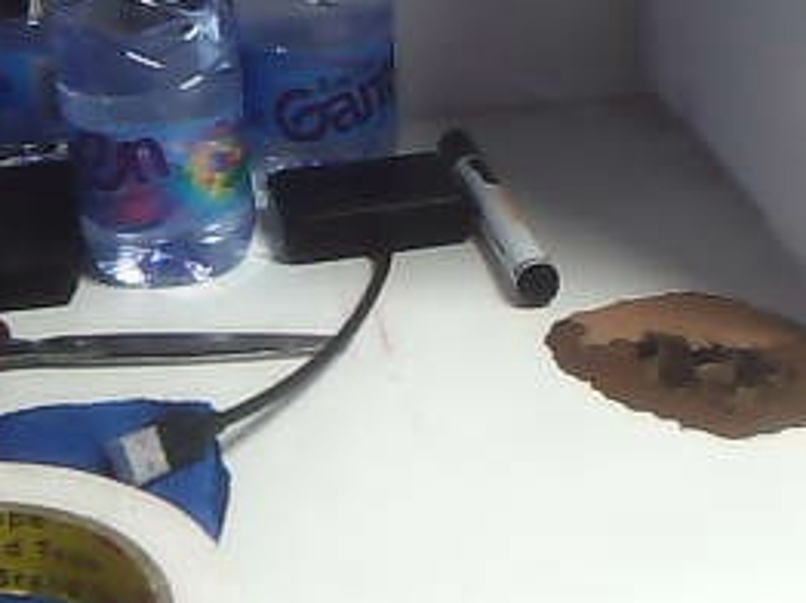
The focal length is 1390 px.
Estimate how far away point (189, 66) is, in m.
0.519
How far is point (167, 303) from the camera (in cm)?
55.0
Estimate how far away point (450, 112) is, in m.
0.697
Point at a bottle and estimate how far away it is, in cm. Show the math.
Location: (149, 50)
Edges: (58, 48), (235, 32)
Apparent span = sqrt((235 - 58)^2 + (48 - 32)^2) = 178 px
Real span: about 6.7 cm
Distance from the camera = focal length * real span / apparent span = 1390 * 6.7 / 178 = 52.3 cm
